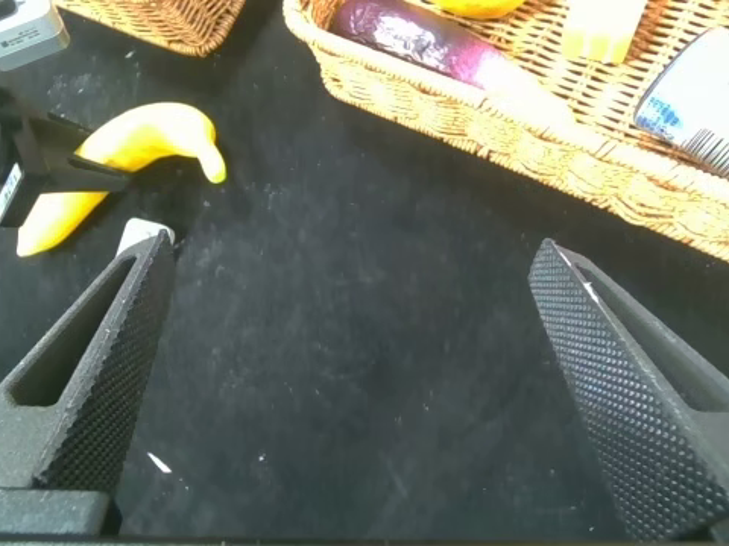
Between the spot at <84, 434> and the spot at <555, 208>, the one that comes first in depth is the spot at <84, 434>.
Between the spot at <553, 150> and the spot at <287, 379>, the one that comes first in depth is the spot at <553, 150>.
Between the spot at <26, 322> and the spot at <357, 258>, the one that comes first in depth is the spot at <357, 258>.
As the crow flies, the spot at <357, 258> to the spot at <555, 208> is 11.4 centimeters.
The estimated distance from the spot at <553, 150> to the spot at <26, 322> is 39.0 centimeters.
